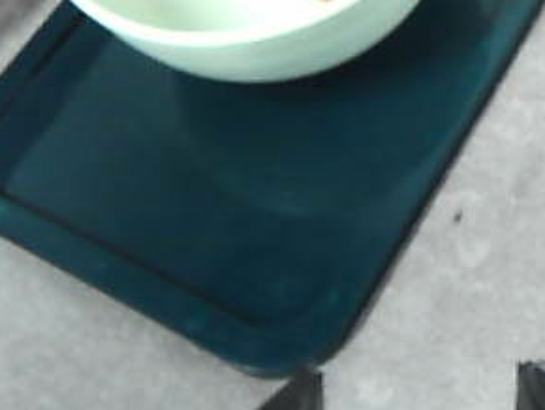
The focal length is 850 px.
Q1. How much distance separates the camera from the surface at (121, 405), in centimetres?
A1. About 26.6 centimetres

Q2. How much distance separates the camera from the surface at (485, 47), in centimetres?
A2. About 27.4 centimetres

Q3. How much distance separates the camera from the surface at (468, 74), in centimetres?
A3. About 27.2 centimetres

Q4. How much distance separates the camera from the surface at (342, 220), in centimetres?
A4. About 26.5 centimetres

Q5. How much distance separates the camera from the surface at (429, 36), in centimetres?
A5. About 28.5 centimetres

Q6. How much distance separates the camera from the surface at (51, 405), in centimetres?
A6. About 27.3 centimetres

